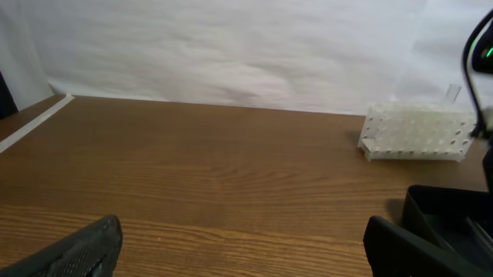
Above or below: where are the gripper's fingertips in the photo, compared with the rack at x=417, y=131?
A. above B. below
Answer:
B.
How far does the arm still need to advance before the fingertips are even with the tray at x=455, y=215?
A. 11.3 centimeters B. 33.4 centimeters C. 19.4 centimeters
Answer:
C.
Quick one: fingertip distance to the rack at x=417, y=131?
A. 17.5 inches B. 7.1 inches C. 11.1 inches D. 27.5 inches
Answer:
A.
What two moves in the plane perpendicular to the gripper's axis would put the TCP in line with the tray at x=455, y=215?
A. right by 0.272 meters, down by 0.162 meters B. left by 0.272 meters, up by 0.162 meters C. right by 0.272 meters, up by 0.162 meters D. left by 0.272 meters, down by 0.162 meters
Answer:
A.
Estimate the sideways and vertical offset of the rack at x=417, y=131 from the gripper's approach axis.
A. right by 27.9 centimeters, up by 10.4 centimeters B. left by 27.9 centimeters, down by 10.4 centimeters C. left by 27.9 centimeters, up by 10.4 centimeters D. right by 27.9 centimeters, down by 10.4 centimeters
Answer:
D.
